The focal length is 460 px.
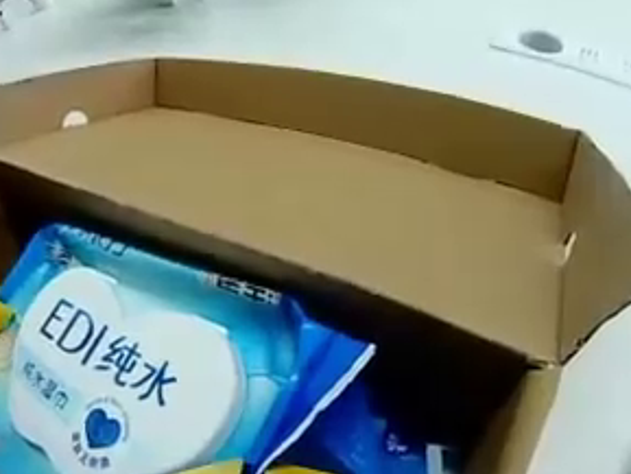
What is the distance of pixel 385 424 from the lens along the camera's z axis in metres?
0.13

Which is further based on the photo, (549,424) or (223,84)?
(223,84)

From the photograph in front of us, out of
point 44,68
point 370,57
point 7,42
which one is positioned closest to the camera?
point 370,57

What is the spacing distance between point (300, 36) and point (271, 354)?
0.36 meters

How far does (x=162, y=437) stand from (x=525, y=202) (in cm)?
18.9

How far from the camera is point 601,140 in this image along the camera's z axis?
0.862 feet

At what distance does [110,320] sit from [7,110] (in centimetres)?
17.2

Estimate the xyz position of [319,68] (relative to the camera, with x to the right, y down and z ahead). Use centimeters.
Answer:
(0.7, -14.0, 36.6)

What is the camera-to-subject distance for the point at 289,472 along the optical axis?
9.8 centimetres

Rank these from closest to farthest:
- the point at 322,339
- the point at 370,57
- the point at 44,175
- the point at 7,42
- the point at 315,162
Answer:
the point at 322,339
the point at 44,175
the point at 315,162
the point at 370,57
the point at 7,42

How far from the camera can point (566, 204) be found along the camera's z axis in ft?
0.66

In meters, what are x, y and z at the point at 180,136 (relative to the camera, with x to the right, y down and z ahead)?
(-0.077, -0.059, 0.255)

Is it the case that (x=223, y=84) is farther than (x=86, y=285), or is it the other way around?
(x=223, y=84)

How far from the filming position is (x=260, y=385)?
0.13 meters

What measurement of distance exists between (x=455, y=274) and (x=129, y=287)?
0.385ft

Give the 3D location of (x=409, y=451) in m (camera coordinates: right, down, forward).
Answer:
(0.031, 0.065, 0.128)

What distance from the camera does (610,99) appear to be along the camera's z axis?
11.39 inches

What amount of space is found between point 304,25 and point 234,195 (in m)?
0.33

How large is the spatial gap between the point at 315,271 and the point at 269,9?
1.452 feet

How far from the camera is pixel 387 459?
123mm

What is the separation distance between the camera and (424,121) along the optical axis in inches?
9.60

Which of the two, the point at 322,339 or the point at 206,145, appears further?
the point at 206,145

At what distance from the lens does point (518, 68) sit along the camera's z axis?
1.072 feet
